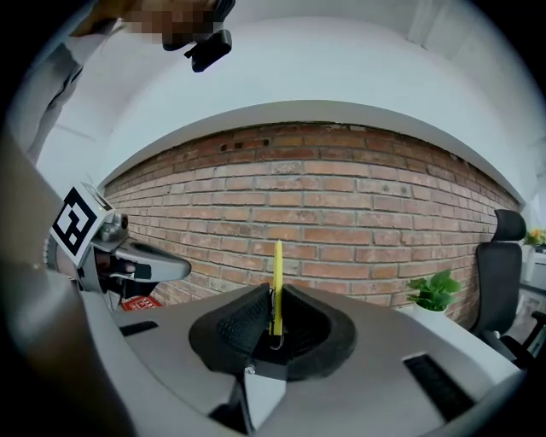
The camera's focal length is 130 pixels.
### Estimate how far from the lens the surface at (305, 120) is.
approximately 405 mm

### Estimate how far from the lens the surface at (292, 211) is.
approximately 441 mm

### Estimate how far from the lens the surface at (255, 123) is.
approximately 435 mm

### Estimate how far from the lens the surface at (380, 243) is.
approximately 375 mm

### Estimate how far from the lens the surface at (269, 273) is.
approximately 443 mm

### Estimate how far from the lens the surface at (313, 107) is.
approximately 333 mm

